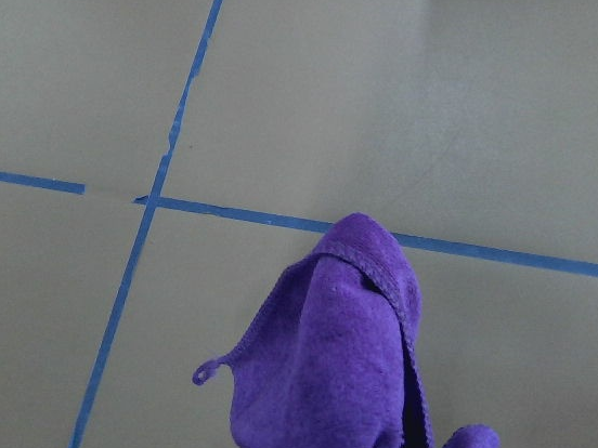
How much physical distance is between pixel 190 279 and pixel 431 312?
20.0 cm

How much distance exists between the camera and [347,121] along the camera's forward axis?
0.444m

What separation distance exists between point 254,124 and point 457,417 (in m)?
0.295

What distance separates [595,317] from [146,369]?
1.139 ft

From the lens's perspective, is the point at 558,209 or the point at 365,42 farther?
the point at 365,42

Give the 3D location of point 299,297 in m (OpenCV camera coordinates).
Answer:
(0.000, 0.033, 0.227)

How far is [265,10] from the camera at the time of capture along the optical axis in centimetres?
49.3

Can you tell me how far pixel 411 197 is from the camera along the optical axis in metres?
0.414

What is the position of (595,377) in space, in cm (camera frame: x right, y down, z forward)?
(21.0, 10.9, 35.2)

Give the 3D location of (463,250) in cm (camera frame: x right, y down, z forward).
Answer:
(13.0, 2.1, 39.4)

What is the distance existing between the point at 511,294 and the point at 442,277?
5.2 cm

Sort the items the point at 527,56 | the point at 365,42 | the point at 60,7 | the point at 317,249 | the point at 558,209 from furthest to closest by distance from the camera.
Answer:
the point at 60,7, the point at 365,42, the point at 527,56, the point at 558,209, the point at 317,249

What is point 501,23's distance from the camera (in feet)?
1.452

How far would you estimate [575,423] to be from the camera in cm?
34.7

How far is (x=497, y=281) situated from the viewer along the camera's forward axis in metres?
0.383

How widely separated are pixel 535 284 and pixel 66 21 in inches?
20.72

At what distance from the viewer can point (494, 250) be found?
0.389 m

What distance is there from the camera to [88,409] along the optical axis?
1.350 ft

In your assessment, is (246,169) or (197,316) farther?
(246,169)

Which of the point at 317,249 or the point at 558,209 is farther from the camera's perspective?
the point at 558,209

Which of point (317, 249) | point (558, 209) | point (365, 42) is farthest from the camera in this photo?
point (365, 42)

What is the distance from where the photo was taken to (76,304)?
44.0 cm

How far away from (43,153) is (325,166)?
0.277 m
